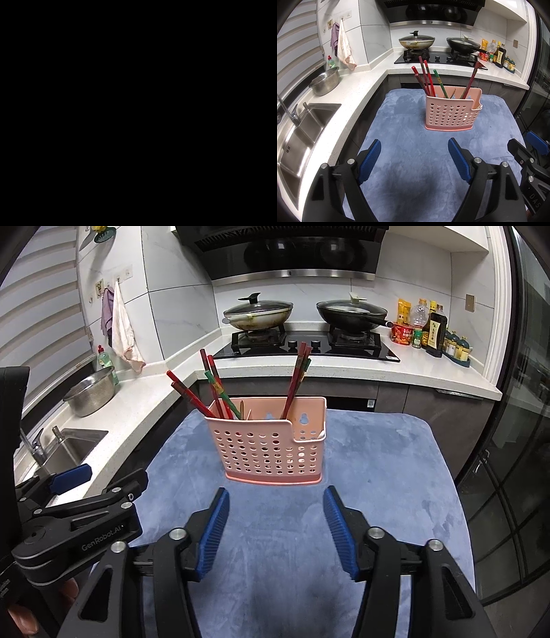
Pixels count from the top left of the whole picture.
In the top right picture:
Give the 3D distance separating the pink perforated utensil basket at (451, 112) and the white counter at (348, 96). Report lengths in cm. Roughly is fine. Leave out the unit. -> 49
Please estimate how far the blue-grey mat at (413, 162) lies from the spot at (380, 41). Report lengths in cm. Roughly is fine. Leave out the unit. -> 98
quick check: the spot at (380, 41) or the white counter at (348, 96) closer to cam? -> white counter at (348, 96)
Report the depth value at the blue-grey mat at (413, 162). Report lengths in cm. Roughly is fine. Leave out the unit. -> 29
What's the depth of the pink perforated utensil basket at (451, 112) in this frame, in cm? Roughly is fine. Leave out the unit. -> 30
